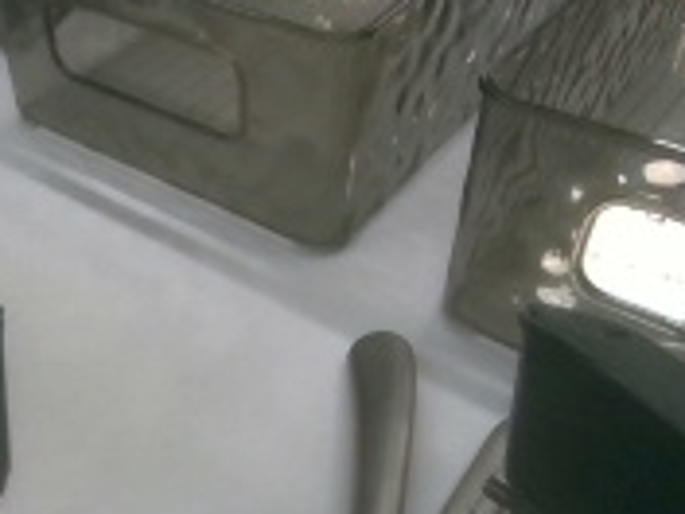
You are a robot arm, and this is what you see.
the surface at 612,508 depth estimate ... 0.087 m
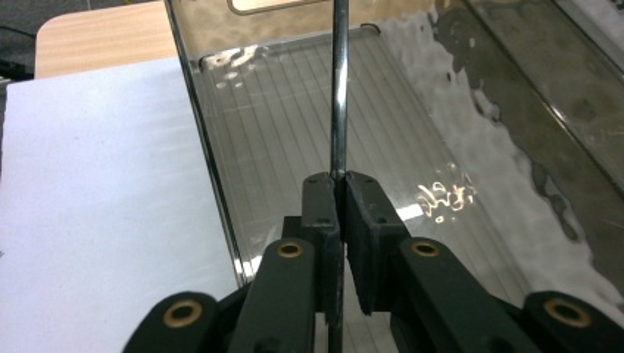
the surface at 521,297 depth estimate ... 0.179 m
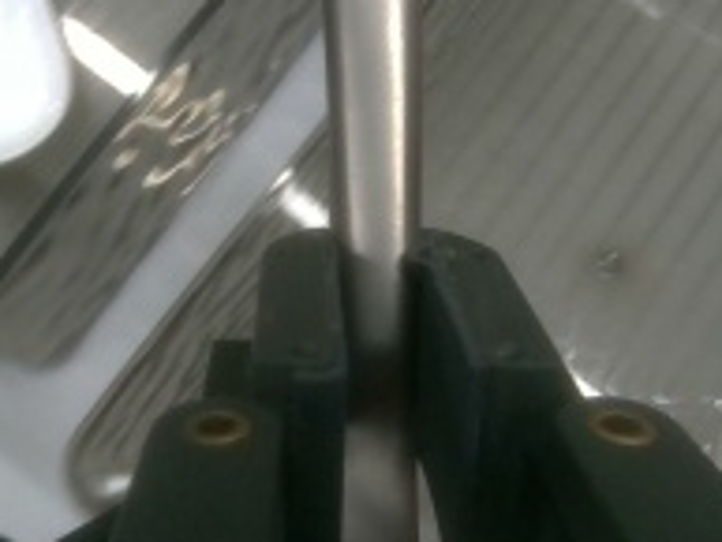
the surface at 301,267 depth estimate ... 0.086 m
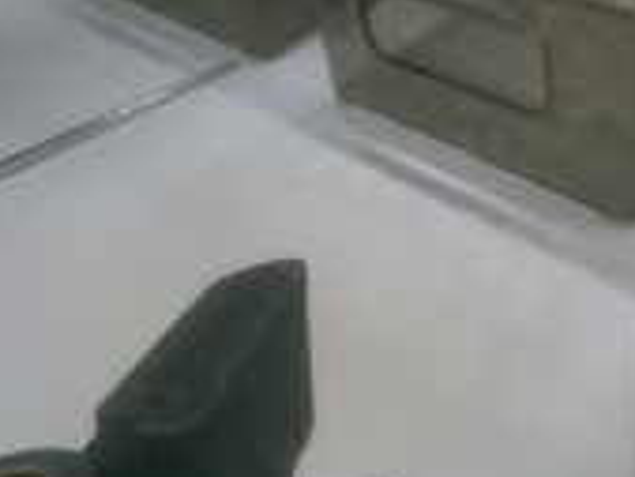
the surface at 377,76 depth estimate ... 0.321 m
